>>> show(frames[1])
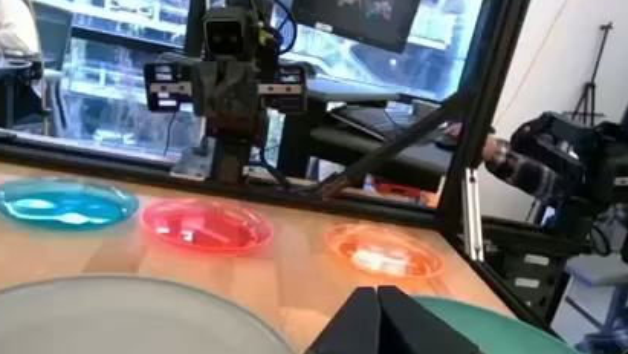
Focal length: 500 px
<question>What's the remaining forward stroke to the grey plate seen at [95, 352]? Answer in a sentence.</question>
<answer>In the gripper's forward direction, the gap from the tips to the grey plate seen at [95, 352] measures 209 mm.</answer>
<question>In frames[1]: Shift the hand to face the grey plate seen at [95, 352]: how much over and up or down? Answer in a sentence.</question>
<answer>For a straight-on approach to the grey plate seen at [95, 352], shift the end effector 181 mm to the left and 160 mm down.</answer>
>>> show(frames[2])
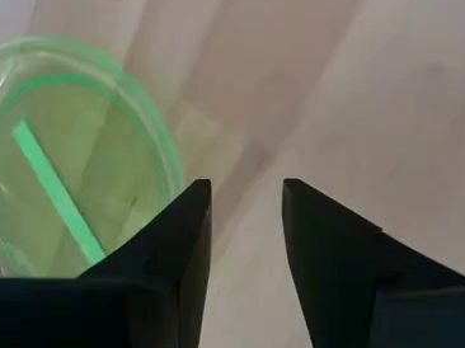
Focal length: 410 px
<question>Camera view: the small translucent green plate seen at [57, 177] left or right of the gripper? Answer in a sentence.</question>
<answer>To bring the tool in line with the small translucent green plate seen at [57, 177], nudge it left.</answer>
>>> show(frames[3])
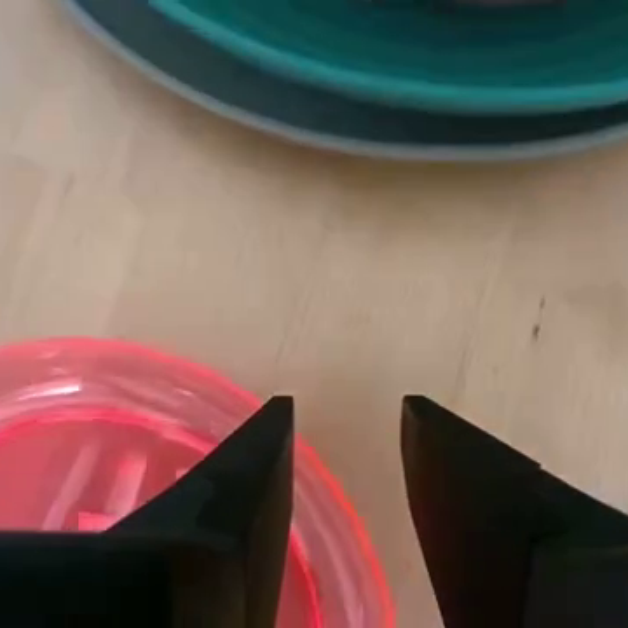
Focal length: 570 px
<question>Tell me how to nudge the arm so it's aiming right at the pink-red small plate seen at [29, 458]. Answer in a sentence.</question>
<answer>The horizontal and vertical correction to target the pink-red small plate seen at [29, 458] is 81 mm to the left and 30 mm down.</answer>
